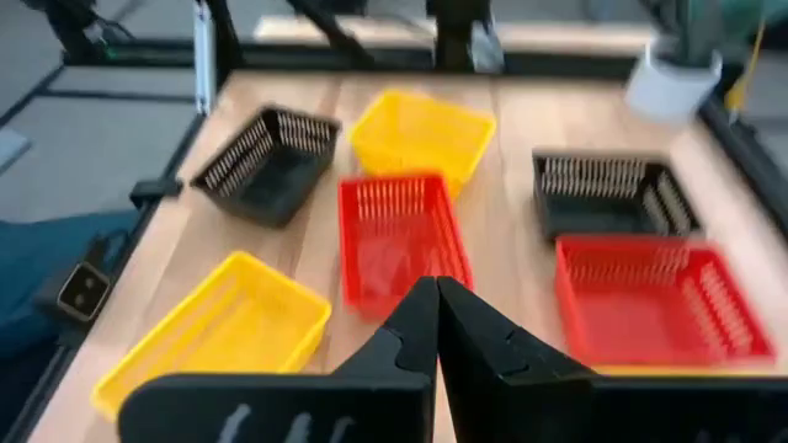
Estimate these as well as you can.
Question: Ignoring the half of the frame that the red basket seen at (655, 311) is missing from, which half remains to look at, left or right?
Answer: Right.

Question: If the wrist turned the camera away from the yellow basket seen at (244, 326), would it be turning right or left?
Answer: Right.

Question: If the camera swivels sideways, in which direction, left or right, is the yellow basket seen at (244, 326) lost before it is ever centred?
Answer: Right.

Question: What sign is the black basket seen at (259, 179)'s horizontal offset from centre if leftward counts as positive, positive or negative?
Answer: Positive.

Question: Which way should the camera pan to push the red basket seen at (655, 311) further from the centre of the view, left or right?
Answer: Left.

